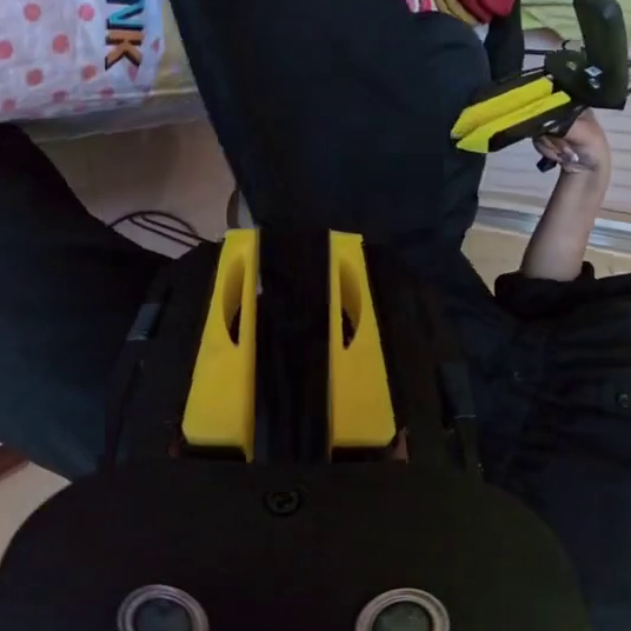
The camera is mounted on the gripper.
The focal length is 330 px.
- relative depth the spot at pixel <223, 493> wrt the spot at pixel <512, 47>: -61.1 cm
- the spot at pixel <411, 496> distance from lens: 5.5 cm
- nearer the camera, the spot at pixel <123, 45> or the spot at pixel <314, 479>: the spot at pixel <314, 479>
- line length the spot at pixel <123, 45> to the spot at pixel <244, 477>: 20.4 cm
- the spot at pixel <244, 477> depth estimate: 5.7 cm
